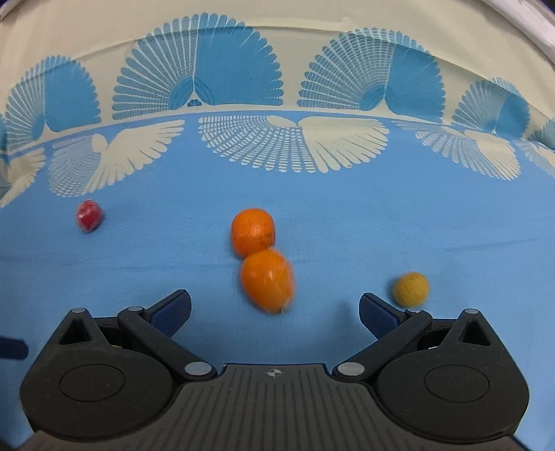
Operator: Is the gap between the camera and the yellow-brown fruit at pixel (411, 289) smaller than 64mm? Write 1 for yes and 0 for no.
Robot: 0
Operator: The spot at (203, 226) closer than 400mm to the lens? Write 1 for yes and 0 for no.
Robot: 1
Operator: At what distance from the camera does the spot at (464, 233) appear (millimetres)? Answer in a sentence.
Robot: The spot at (464, 233) has a depth from the camera of 198mm.
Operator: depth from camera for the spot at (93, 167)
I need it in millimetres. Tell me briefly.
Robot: The spot at (93, 167) sits 301mm from the camera.
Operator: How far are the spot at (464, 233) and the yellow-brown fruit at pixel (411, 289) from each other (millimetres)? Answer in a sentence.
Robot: The 3D distance between the spot at (464, 233) and the yellow-brown fruit at pixel (411, 289) comes to 106mm.
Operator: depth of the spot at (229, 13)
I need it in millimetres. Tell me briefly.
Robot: Measured from the camera, the spot at (229, 13) is 264mm away.
